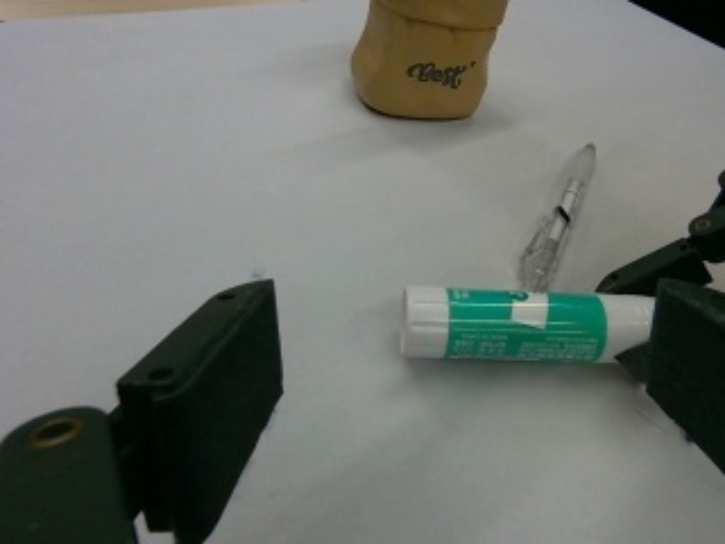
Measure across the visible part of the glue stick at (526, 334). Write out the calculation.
Physical size: about 2.3 cm
Opposite edges: (526, 359), (528, 293)
Size in the image = sqrt((528 - 526)^2 + (359 - 293)^2) = 66 px
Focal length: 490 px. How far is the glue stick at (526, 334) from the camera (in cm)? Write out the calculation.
Distance from the camera = focal length * physical size / size in the image = 490 * 2.3 / 66 = 17.1 cm
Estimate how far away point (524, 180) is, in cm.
28.0
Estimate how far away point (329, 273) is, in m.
0.204
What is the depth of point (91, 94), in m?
0.260
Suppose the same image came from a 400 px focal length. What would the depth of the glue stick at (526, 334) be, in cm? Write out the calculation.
Distance from the camera = focal length * physical size / size in the image = 400 * 2.3 / 66 = 13.9 cm
